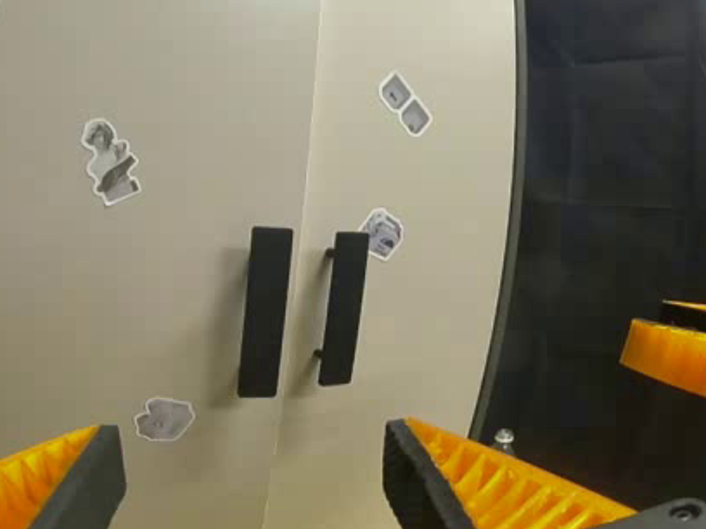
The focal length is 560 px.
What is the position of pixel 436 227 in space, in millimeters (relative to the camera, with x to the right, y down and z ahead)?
(80, -38, 521)

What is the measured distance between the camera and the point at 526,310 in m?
1.12

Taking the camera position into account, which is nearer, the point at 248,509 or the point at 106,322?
the point at 106,322

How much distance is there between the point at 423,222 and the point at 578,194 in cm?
64.0

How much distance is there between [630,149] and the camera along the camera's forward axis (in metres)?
0.92

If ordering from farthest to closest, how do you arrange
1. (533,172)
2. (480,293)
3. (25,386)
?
1. (533,172)
2. (480,293)
3. (25,386)

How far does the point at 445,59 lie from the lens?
49.9 centimetres

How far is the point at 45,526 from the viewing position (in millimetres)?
84

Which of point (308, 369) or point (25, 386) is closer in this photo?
point (25, 386)

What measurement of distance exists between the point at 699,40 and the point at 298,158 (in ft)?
2.65

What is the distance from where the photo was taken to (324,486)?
524 millimetres

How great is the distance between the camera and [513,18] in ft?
1.78

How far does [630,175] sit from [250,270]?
80.7cm

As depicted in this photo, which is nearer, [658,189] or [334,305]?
[334,305]

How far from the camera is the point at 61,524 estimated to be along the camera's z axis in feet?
0.29

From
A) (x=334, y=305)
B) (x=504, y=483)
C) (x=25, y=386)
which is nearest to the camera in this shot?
(x=504, y=483)

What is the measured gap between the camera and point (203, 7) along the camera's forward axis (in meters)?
0.37

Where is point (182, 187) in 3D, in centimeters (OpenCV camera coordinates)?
(-12.5, -6.3, 39.1)

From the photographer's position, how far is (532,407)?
1.10m

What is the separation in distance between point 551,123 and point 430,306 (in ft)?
2.35

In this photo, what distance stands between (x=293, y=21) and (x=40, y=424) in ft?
1.38

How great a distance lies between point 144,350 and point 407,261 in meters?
0.25

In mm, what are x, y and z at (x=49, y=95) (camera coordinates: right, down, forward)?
(-209, -129, 324)
